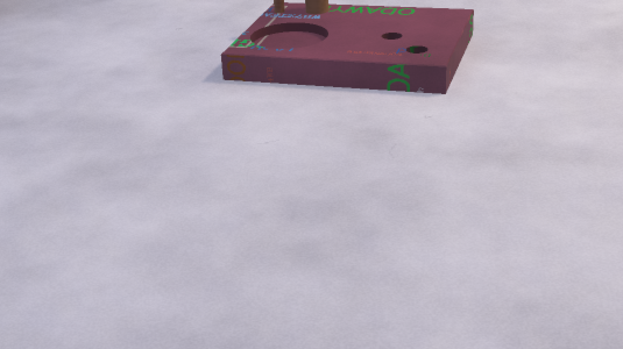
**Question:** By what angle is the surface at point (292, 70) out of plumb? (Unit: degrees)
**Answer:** About 0 degrees

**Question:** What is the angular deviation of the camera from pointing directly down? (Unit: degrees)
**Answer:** About 63 degrees

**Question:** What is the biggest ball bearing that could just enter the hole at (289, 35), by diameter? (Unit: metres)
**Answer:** About 0.04 metres

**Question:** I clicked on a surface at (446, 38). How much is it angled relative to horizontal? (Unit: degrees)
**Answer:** About 0 degrees

